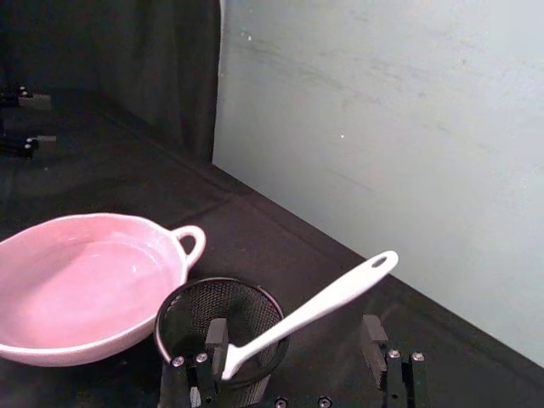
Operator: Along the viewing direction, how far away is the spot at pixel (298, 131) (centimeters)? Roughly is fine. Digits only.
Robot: 82
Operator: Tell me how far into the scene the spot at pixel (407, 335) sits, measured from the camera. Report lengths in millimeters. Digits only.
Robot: 375
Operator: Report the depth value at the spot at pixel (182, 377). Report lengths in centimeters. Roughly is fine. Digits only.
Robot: 13
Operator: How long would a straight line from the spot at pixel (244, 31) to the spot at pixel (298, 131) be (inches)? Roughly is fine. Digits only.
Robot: 11
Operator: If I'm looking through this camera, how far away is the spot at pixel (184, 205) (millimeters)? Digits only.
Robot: 503
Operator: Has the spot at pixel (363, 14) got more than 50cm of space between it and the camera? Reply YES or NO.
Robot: YES
